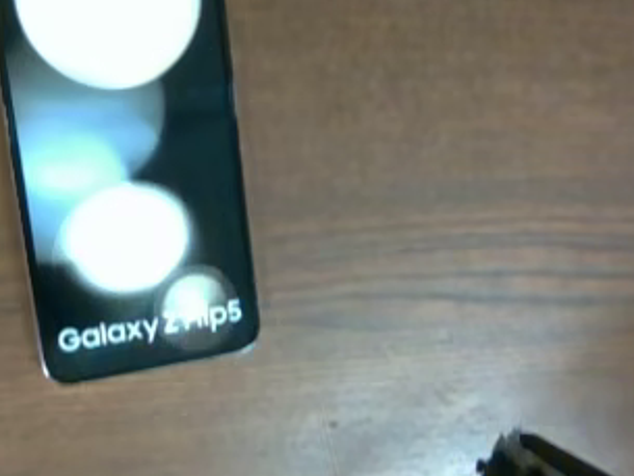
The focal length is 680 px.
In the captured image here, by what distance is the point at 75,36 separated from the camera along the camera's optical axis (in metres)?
0.192

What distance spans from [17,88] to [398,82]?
128 mm

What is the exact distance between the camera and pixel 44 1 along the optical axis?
0.616ft

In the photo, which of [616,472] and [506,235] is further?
[616,472]

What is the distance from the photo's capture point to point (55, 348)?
7.84 inches

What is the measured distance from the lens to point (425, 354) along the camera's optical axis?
258 mm

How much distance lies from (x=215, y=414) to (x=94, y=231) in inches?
3.00

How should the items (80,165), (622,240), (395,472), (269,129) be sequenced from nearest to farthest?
(80,165) < (269,129) < (395,472) < (622,240)

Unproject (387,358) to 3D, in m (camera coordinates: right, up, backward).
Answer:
(0.024, -0.043, -0.252)

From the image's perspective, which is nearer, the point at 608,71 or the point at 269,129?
the point at 269,129

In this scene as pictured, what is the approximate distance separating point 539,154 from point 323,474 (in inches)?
5.55

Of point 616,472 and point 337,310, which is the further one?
point 616,472

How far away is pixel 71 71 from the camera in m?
0.193

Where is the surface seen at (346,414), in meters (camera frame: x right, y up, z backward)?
(0.009, -0.063, -0.248)

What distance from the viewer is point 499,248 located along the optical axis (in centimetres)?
26.5

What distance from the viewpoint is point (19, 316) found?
200mm

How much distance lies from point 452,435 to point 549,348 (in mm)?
51

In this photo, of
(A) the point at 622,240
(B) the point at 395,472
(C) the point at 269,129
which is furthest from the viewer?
(A) the point at 622,240

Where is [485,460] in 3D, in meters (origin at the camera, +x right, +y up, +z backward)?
(0.062, -0.084, -0.273)

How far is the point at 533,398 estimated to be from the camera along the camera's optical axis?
0.278 metres

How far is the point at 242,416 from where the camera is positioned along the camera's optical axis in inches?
9.17

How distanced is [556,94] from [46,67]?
7.20 inches

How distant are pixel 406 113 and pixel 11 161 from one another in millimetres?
135
